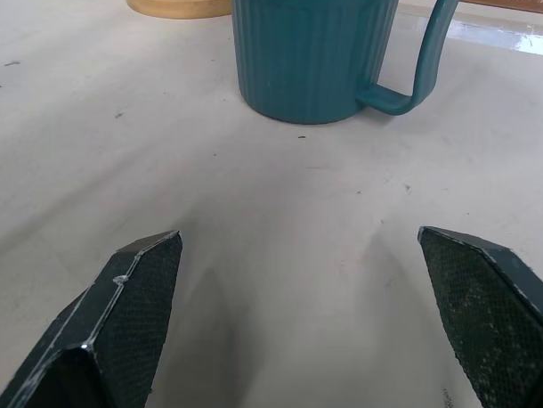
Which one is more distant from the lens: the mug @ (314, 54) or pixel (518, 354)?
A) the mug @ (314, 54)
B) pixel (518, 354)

A

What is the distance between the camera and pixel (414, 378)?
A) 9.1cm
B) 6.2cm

A

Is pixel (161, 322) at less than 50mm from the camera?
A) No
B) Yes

A

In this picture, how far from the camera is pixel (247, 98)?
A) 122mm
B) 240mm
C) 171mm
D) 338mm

C

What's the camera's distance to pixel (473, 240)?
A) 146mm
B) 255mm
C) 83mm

C

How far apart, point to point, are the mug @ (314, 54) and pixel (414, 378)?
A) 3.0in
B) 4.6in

B

